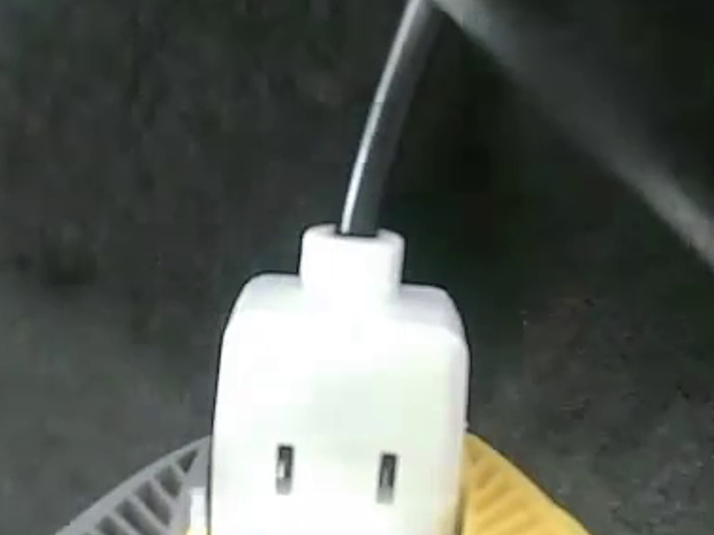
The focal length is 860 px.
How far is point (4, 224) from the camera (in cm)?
12.6
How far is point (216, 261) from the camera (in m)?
0.124
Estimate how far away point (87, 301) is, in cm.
12.9
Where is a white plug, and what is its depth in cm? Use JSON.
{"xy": [342, 362], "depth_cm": 9.9}
